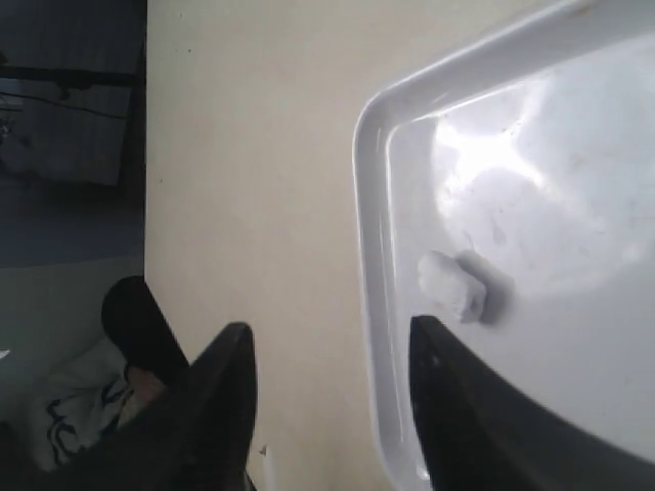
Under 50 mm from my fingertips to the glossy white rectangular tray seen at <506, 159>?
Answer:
no
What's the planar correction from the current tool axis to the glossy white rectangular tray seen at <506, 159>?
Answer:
right by 63 mm, up by 33 mm
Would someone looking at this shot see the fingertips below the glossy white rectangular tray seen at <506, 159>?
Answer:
yes
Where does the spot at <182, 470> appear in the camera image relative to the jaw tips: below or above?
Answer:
below
